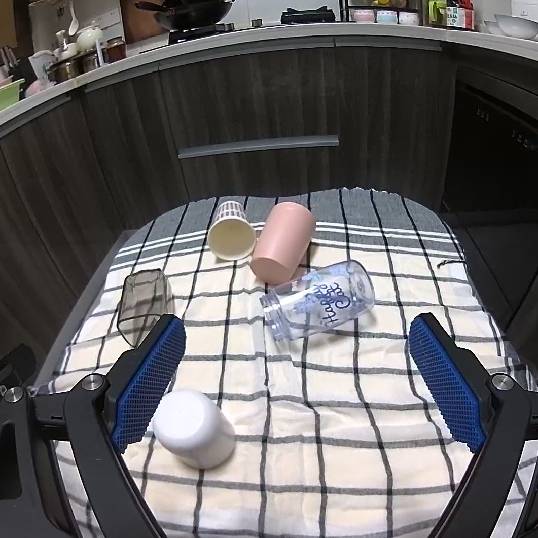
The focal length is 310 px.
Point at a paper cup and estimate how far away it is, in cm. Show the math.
Pixel: (231, 237)
Edges: (207, 242), (249, 222)
Size in the image = sqrt((249 - 207)^2 + (242 - 222)^2) = 47 px
Real size ≈ 7.0 cm
Depth = focal length * real size / size in the image = 310 * 7.0 / 47 = 46.2 cm
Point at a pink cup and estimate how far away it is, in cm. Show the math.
Pixel: (287, 232)
Edges: (264, 280), (300, 205)
Size in the image = sqrt((300 - 264)^2 + (280 - 205)^2) = 83 px
Real size ≈ 11.9 cm
Depth = focal length * real size / size in the image = 310 * 11.9 / 83 = 44.4 cm
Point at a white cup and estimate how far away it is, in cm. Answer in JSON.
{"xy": [189, 425], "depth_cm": 21.0}
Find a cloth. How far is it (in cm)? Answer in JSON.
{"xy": [347, 450], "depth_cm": 23.7}
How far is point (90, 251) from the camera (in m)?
1.05
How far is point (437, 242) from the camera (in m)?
0.47
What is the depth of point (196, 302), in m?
0.41
